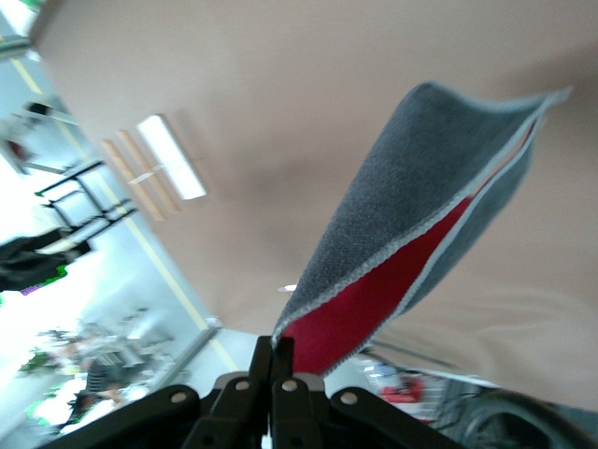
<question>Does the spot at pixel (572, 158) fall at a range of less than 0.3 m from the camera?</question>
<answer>no</answer>
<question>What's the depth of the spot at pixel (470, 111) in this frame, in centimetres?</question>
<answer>I'd say 18.4 cm.</answer>
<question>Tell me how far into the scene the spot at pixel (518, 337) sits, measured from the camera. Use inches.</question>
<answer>I'd estimate 27.8 in.</answer>
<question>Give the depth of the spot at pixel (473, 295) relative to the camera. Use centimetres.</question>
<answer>Around 70.9 cm.</answer>
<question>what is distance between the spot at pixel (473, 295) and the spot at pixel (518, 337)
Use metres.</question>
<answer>Roughly 0.122 m.</answer>
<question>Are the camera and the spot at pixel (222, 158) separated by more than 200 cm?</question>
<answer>no</answer>
